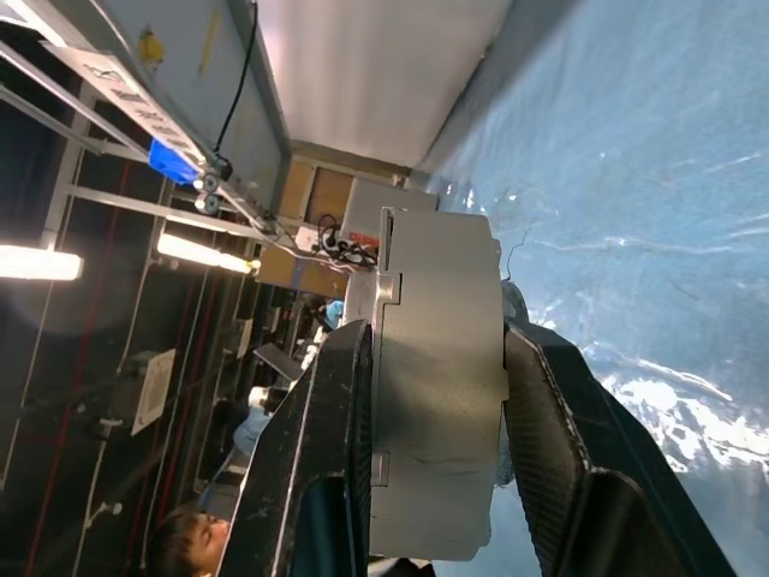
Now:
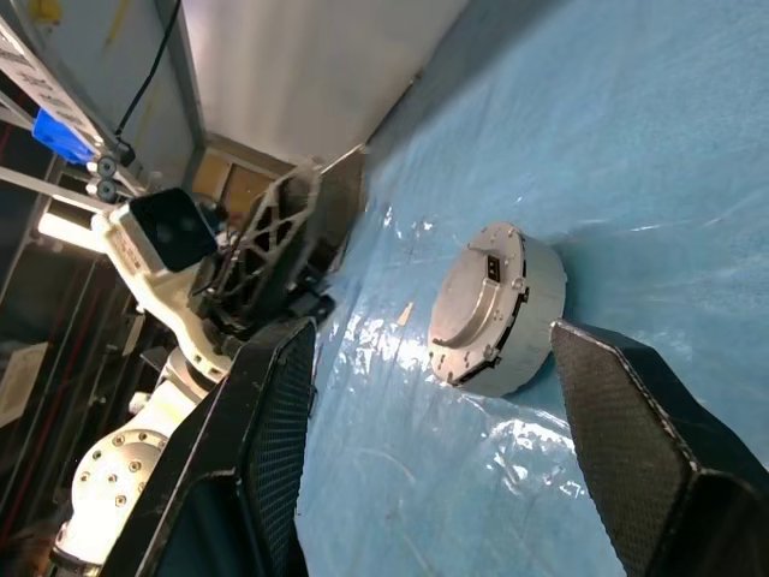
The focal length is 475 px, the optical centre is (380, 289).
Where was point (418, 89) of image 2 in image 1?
[491, 62]
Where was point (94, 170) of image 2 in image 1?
[200, 187]
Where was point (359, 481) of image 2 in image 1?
hidden
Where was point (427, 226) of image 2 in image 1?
[510, 197]
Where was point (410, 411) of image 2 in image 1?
hidden
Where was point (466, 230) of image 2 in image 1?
[552, 194]
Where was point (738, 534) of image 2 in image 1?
on the gripper
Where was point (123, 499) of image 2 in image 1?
hidden
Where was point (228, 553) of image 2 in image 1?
on the gripper
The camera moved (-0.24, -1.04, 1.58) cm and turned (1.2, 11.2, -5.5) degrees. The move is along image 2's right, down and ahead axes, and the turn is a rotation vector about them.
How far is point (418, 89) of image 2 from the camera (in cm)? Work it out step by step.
Same point in image 1: (491, 62)
Lens distortion: small
Without the rotation = (491, 62) rotated by (-1.2, -11.2, 5.5) degrees = (416, 87)
Parallax in x = 416 − 418 = -2 px, too small to triangulate
Estimated depth ≈ 77.5 cm
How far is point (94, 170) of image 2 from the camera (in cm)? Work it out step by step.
Same point in image 1: (200, 187)
Lens distortion: small
Without the rotation = (200, 187) rotated by (-1.2, -11.2, 5.5) degrees = (97, 165)
Parallax in y = 165 − 170 = -5 px, too small to triangulate
Estimated depth ≈ 64.5 cm
